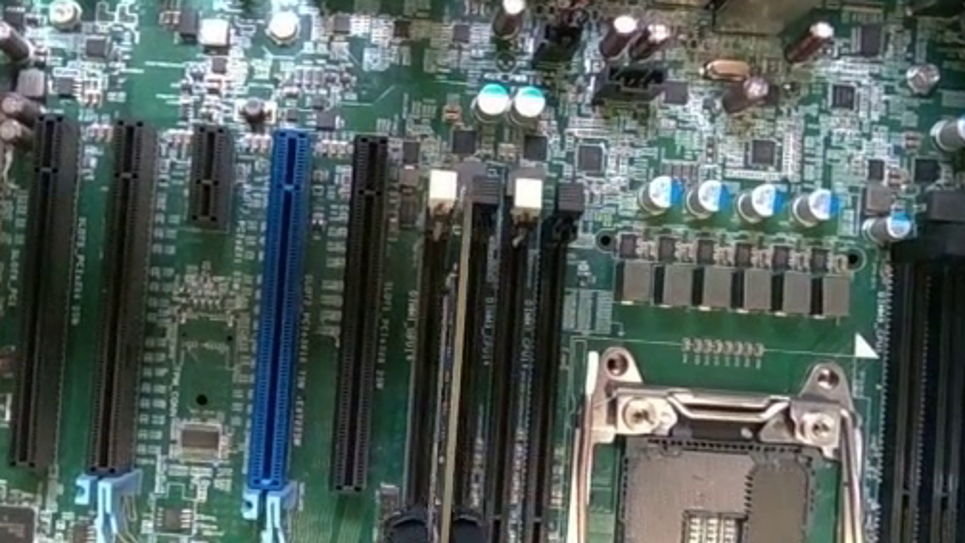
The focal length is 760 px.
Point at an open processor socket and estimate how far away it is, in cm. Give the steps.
Pixel: (712, 520)
Opposite edges: (570, 501), (864, 522)
Size in the image = sqrt((864 - 570)^2 + (522 - 501)^2) = 295 px
Real size ≈ 7.7 cm
Depth = focal length * real size / size in the image = 760 * 7.7 / 295 = 19.8 cm
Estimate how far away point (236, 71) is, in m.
0.202
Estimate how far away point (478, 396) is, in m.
0.197
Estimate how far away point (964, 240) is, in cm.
18.1
